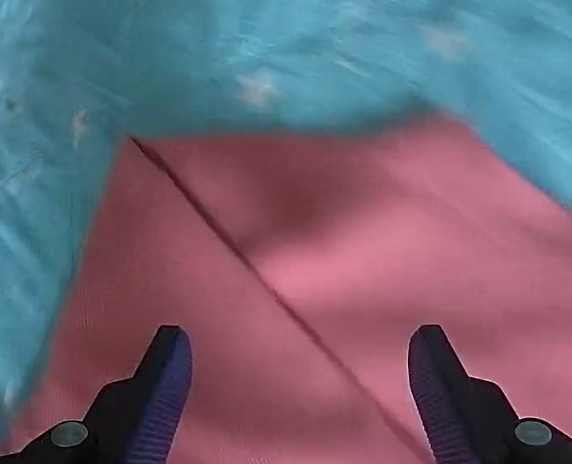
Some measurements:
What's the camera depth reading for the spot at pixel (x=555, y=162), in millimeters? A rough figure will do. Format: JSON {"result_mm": 181}
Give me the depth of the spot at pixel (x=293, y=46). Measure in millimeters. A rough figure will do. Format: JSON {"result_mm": 231}
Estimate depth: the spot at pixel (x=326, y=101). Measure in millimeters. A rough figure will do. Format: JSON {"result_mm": 216}
